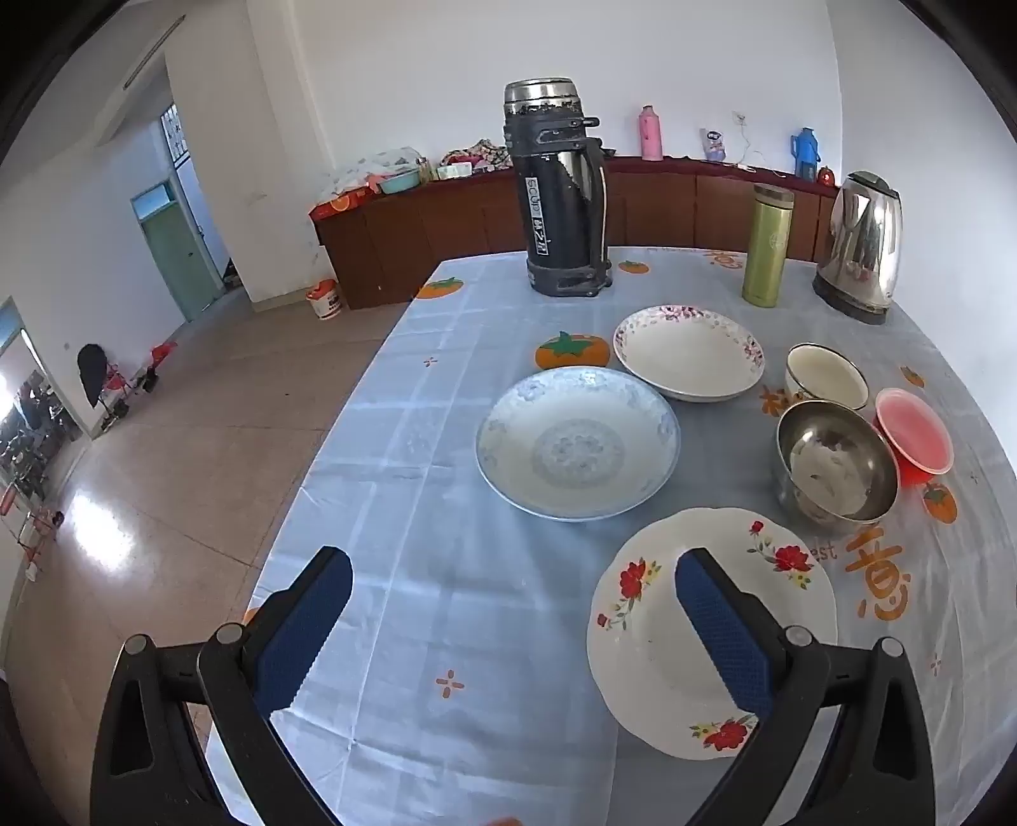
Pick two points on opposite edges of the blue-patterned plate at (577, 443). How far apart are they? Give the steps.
Actual span ≈ 17.5 cm
Opposite edges: (477, 438), (678, 449)
Span in pixels = √((678 - 477)² + (449 - 438)²) = 201 px
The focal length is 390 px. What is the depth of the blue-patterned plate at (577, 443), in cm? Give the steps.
Depth = focal length · actual span / span in pixels = 390 · 17.5 / 201 = 34.0 cm
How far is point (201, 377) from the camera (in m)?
2.678
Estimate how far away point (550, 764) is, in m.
0.183
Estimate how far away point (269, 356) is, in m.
2.530
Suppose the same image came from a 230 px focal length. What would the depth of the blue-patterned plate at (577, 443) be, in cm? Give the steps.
Depth = focal length · actual span / span in pixels = 230 · 17.5 / 201 = 20.0 cm
